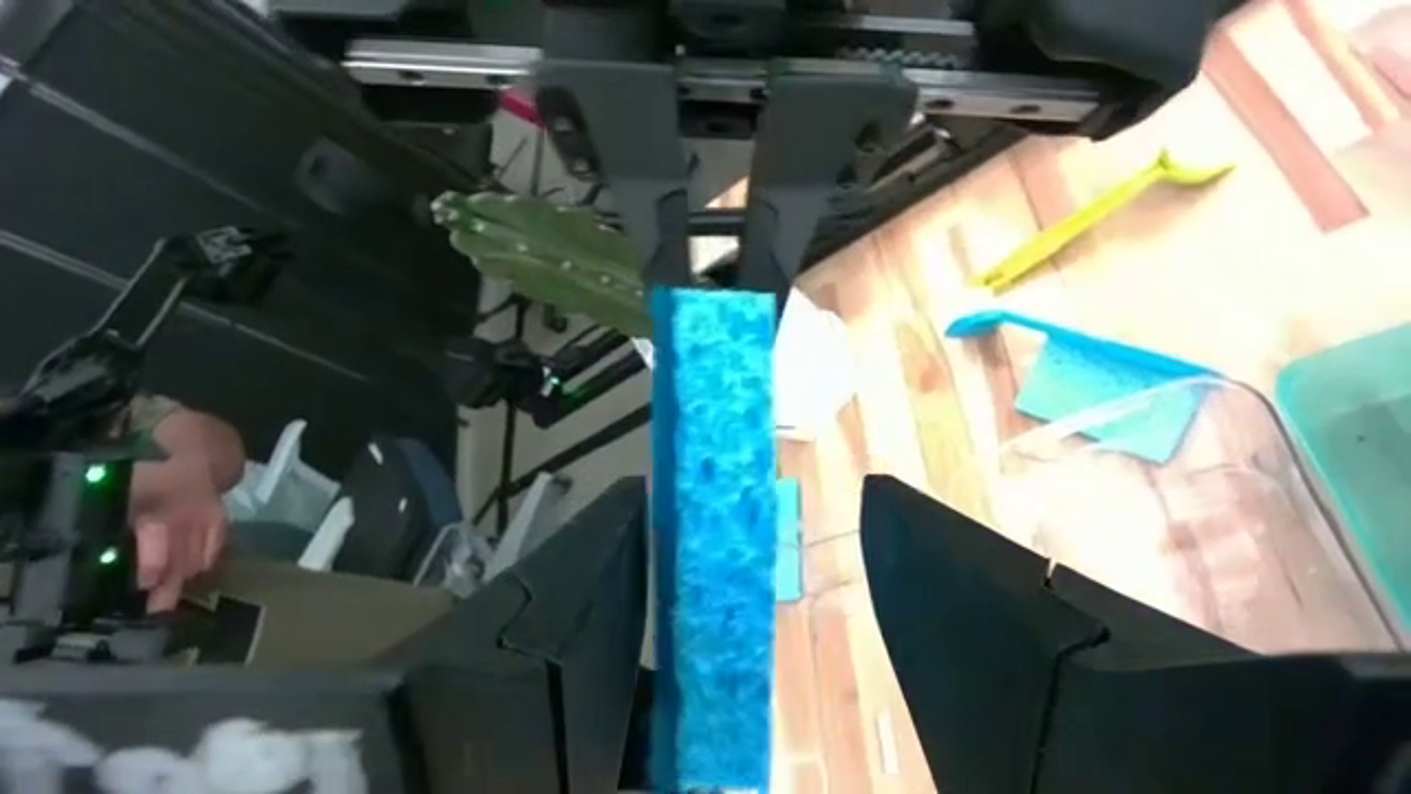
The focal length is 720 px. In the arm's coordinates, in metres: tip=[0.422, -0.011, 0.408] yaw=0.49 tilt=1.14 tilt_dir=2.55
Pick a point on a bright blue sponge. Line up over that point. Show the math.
Bright blue sponge: pixel (713, 382)
Spot straight below the gripper: (771, 514)
Error right in the image ≈ 0.013 m (measured in the arm's xy plane; from this camera angle, the point appears left of the landing spot)
Error up in the image ≈ 0.005 m
Image right, in the arm's axes = (cos(yaw), sin(yaw)) = (cos(0.49), sin(0.49)) = (0.882, 0.471)
Image up, in the arm's axes = (-sin(yaw), cos(yaw)) = (-0.471, 0.882)
Move = error right × image right + error up × image up = 0.013 × (0.882, 0.471) + 0.005 × (-0.471, 0.882) = (0.009, 0.011) m
Target = tip + move = (0.422, -0.011) + (0.009, 0.011) = (0.431, 0.000) m
Distance to move = √(0.009² + 0.011²) = 0.014 m
Already lined up (within 0.02 m)? 0.014 < 0.02, so yes
